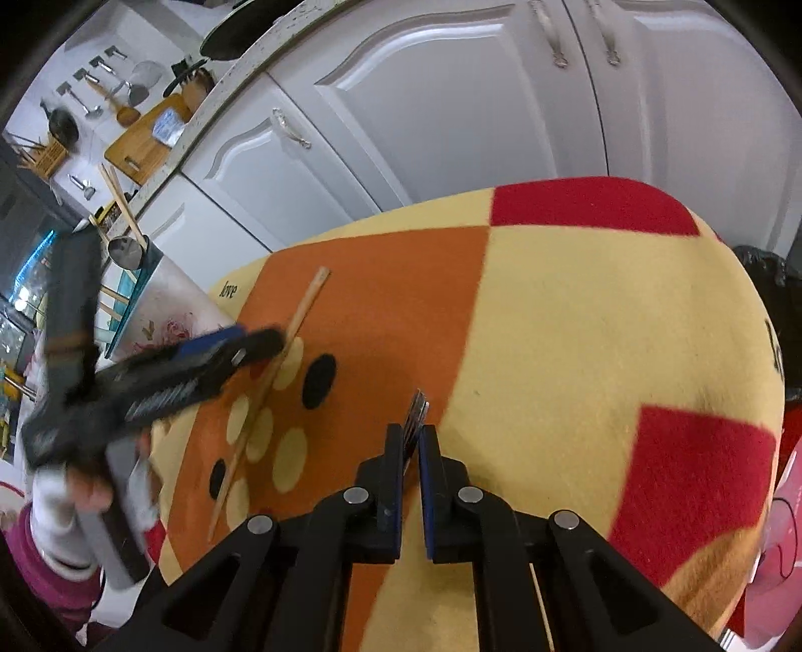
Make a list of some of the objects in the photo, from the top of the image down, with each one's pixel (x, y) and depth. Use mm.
white cabinet: [261, 161]; 514 mm
white cabinet: [203, 240]; 672 mm

